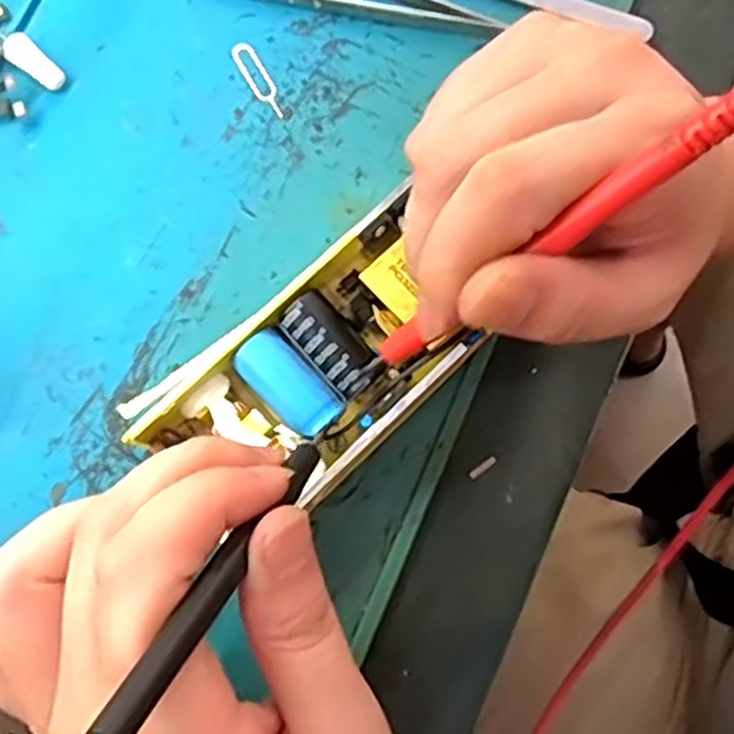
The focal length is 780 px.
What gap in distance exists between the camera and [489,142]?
18.4 centimetres

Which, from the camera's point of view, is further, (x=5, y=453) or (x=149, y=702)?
(x=5, y=453)

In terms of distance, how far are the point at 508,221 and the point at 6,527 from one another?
19.4cm

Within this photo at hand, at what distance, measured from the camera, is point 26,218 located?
0.916 feet

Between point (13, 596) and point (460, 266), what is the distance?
5.01 inches

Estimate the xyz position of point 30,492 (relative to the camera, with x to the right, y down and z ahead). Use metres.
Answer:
(-0.113, 0.042, 0.264)

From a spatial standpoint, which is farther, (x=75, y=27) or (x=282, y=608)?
(x=75, y=27)

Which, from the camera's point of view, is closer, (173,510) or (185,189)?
(173,510)

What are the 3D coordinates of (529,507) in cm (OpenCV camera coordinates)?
(5.5, 4.7, 26.7)

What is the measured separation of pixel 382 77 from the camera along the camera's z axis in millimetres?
289

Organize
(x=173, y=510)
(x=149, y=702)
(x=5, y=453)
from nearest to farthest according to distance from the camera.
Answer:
(x=149, y=702) → (x=173, y=510) → (x=5, y=453)

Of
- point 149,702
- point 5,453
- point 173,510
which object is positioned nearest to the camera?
point 149,702

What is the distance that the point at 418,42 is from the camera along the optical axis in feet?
0.950

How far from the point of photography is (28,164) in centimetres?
28.1

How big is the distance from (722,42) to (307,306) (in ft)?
0.625

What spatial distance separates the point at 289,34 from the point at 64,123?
9.0 centimetres

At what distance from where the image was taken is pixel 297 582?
18.8 cm

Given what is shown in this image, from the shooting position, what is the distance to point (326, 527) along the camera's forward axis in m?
0.263

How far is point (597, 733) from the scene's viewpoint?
0.448 metres

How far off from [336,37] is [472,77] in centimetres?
10.0

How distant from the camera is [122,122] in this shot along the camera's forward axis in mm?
285

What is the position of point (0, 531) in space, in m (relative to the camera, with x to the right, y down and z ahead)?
(-0.121, 0.054, 0.261)

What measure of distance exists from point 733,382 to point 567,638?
0.218 meters
